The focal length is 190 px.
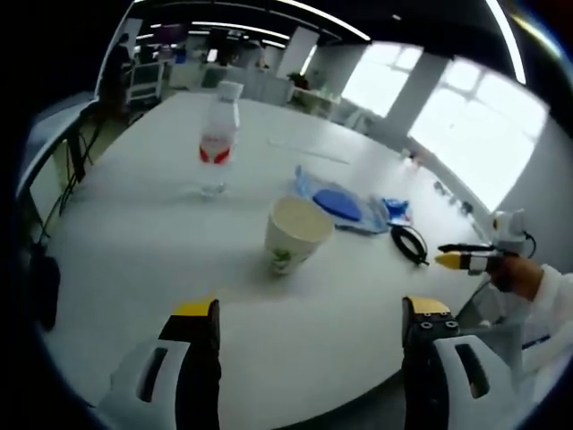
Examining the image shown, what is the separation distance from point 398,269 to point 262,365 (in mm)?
297

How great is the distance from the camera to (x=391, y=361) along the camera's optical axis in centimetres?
18.8

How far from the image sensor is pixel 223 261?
21.6cm

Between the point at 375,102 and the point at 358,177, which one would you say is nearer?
the point at 358,177

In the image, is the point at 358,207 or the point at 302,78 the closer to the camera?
the point at 358,207

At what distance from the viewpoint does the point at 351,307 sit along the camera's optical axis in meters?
0.236

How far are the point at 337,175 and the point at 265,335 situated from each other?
445mm

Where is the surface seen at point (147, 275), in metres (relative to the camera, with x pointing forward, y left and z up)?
(0.156, 0.181, -0.063)

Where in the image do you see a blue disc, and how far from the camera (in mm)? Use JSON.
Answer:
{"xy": [338, 202], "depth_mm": 388}

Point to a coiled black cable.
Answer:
[406, 243]

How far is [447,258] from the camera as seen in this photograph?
0.247 m

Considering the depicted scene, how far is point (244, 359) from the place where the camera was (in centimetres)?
14.5

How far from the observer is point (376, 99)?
292.2 centimetres

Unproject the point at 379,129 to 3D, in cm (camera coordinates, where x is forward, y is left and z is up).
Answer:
(277.0, -125.0, 152.8)

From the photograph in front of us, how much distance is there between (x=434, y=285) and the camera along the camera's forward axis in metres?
0.340

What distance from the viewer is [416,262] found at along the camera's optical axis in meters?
0.369

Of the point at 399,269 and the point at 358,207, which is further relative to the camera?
the point at 358,207

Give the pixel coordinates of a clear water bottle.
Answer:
[218, 136]

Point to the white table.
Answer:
[135, 233]

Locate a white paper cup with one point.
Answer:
(295, 233)

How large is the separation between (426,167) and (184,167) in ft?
9.088

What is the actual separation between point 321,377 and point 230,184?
1.066ft

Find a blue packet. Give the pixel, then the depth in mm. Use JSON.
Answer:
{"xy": [394, 210], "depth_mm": 471}
